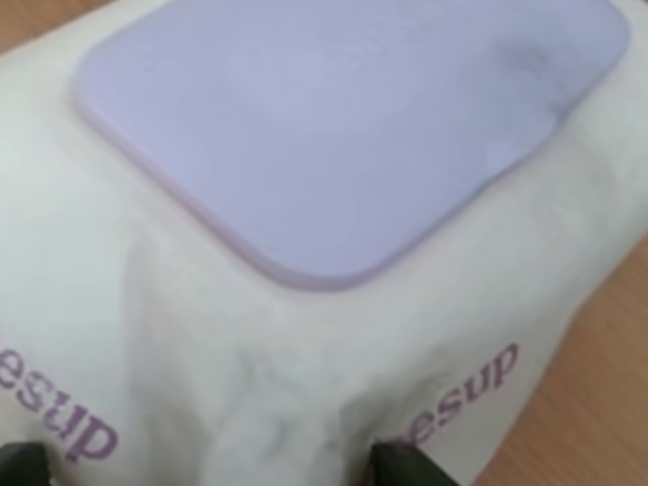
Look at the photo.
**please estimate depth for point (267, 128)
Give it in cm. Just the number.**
12.6

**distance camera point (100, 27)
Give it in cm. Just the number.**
14.1

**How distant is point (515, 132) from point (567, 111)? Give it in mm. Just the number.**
14

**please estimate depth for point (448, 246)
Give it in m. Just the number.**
0.120

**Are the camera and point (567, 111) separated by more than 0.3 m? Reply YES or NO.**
NO

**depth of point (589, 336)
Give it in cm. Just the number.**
21.1

